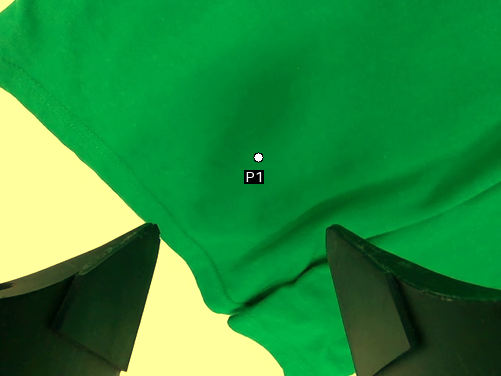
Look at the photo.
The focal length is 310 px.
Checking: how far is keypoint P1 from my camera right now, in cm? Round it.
18 cm
